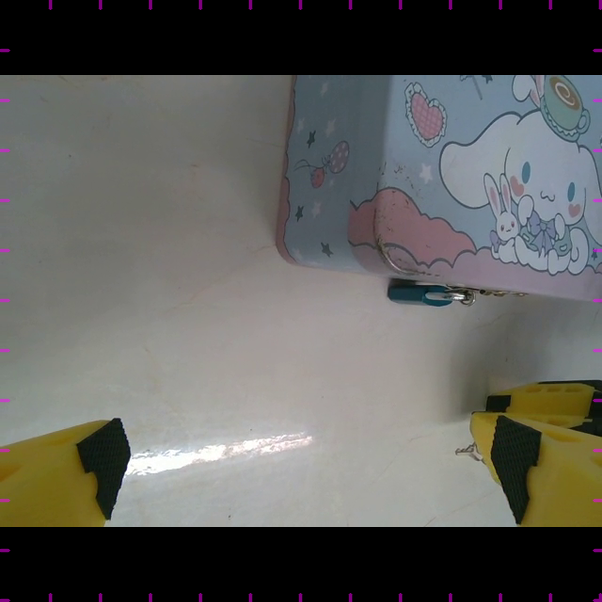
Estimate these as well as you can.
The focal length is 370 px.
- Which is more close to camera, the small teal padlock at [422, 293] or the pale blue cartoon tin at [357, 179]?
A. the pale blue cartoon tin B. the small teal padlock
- A.
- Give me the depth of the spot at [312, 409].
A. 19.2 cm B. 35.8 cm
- A.
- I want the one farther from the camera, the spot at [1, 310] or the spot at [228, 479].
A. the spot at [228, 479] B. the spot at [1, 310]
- A.
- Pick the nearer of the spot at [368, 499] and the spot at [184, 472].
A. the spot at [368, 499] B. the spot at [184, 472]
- B.
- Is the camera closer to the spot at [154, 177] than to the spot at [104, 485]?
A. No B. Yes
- A.
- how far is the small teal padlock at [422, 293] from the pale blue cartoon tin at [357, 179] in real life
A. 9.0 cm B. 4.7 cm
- A.
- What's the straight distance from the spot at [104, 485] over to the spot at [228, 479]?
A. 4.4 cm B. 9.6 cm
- B.
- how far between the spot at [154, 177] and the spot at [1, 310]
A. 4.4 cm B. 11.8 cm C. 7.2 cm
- C.
